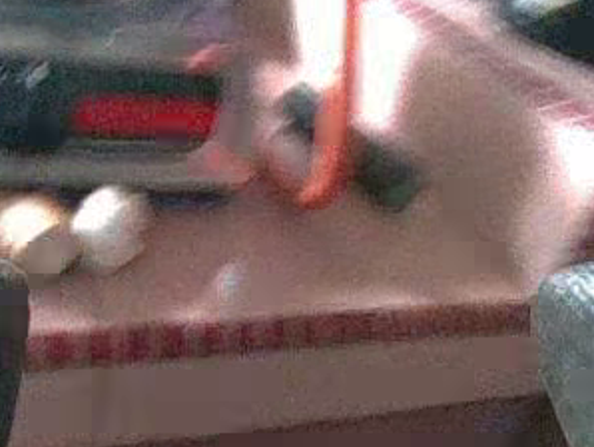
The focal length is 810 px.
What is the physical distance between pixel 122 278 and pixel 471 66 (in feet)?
1.04

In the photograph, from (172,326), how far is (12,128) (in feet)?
0.47

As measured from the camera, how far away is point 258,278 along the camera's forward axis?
45.4 cm

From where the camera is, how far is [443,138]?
623mm

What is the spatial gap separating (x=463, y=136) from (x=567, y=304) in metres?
0.52

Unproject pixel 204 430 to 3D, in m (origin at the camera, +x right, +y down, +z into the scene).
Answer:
(-0.054, 0.119, 0.455)

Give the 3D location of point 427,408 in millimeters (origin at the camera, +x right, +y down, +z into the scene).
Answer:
(90, 128, 561)

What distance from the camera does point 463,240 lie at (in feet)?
1.81

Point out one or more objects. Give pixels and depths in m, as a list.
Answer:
- bulbs (58, 230): 0.400 m

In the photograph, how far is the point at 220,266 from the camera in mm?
454

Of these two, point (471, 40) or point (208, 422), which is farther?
point (471, 40)

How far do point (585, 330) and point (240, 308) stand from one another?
13.49 inches

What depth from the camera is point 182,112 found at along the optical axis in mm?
475

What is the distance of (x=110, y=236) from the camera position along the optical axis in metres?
0.41

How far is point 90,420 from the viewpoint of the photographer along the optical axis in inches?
16.39

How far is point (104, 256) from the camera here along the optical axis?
1.349ft

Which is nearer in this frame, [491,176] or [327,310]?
[327,310]
